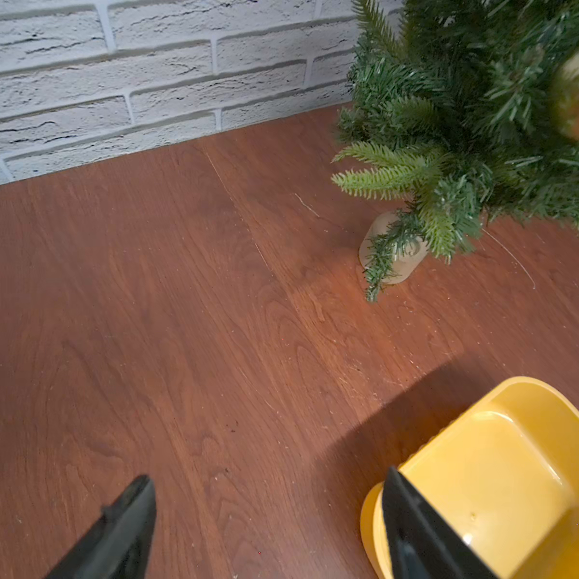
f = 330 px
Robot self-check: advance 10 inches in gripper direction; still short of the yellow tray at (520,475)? Nope.
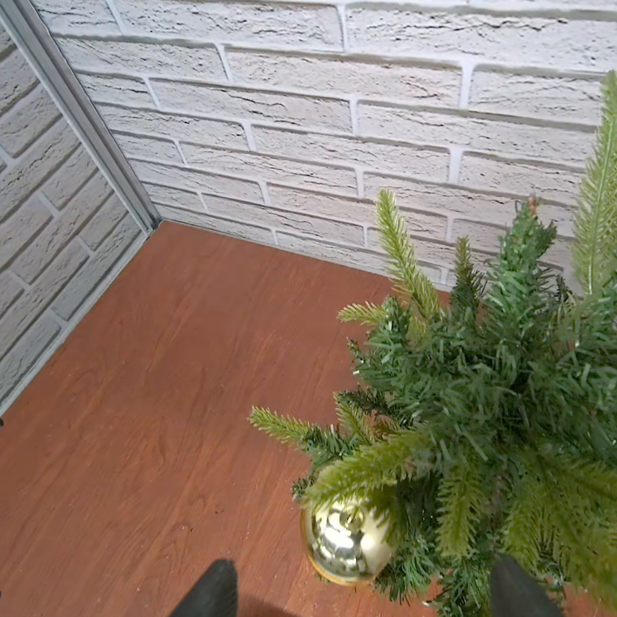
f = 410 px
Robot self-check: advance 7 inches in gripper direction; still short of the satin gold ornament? Nope.
